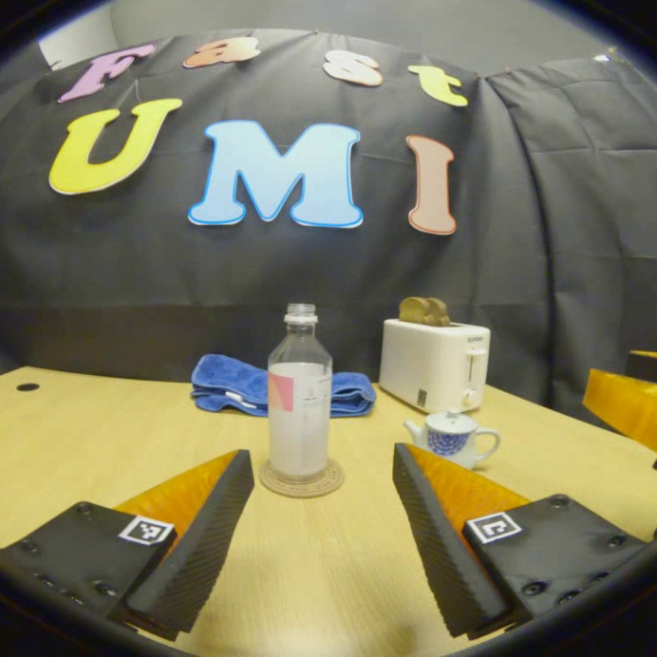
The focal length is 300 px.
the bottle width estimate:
0.057 m
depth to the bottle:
0.266 m
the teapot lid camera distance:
0.295 m
